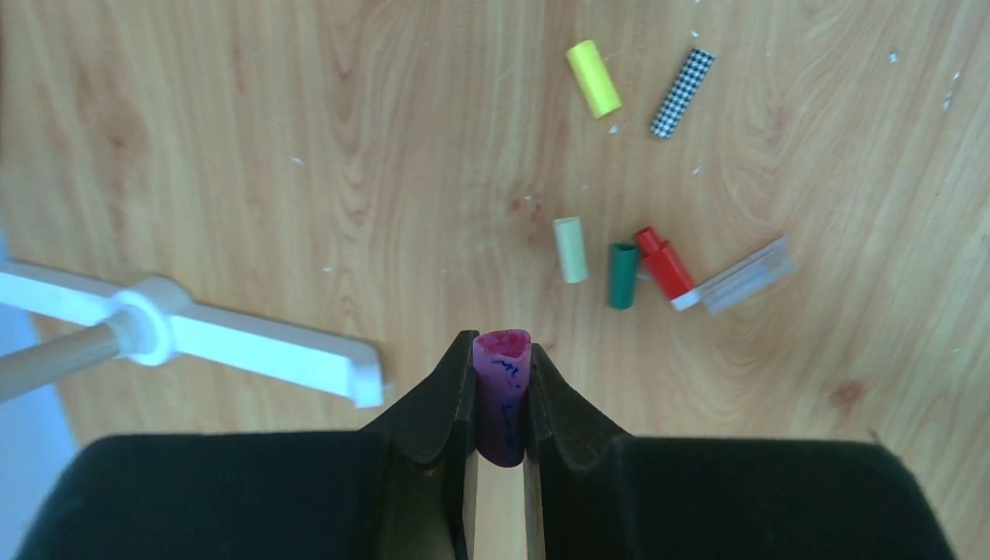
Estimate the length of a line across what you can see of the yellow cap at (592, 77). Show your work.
Physical size ≈ 3.1 cm
Opposite edges: (577, 43), (608, 113)
Size in pixels = √((608 − 577)² + (113 − 43)²) = 77 px
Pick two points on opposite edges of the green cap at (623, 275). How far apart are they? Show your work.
Physical size ≈ 3.1 cm
Opposite edges: (622, 308), (626, 243)
Size in pixels = √((626 − 622)² + (308 − 243)²) = 65 px
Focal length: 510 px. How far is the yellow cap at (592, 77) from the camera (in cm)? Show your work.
Depth = focal length × physical size ÷ size in pixels = 510 × 3.1 ÷ 77 = 20.5 cm
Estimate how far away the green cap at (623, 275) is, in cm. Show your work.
Depth = focal length × physical size ÷ size in pixels = 510 × 3.1 ÷ 65 = 24.3 cm
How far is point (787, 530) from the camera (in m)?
0.031
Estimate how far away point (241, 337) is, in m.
0.319
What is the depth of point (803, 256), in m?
0.215
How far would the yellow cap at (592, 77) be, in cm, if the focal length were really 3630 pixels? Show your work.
Depth = focal length × physical size ÷ size in pixels = 3630 × 3.1 ÷ 77 = 146.1 cm
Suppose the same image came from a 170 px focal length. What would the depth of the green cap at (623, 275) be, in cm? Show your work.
Depth = focal length × physical size ÷ size in pixels = 170 × 3.1 ÷ 65 = 8.1 cm
